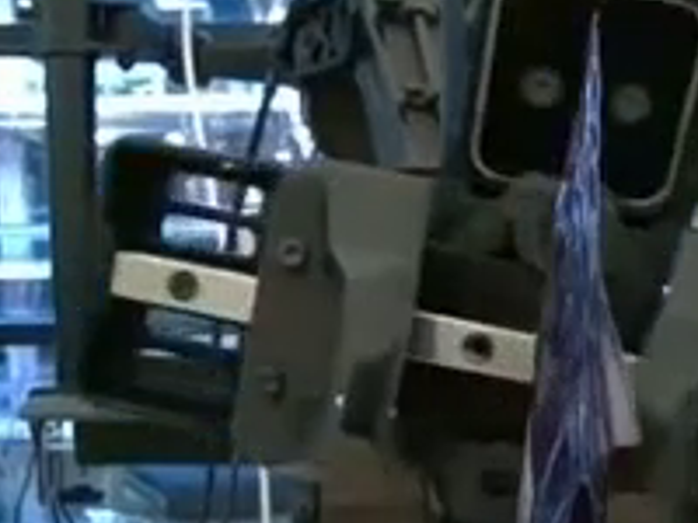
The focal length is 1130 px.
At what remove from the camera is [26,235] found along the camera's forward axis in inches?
129.00

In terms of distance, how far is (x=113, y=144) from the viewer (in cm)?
23.4

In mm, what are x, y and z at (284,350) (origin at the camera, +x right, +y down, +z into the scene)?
(-12, 17, 216)

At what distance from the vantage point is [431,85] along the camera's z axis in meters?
0.489

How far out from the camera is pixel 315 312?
0.706ft

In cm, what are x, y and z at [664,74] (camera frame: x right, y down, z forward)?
(6.5, -3.8, 23.2)

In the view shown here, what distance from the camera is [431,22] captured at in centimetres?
51.4

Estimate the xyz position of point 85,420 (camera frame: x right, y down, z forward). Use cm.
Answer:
(-24.0, 14.8, 105.7)

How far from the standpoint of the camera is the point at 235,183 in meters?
0.236

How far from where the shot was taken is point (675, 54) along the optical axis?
23.0 centimetres

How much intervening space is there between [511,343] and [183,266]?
0.068 meters

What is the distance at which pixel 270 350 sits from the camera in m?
0.216

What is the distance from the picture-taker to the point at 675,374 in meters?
0.213
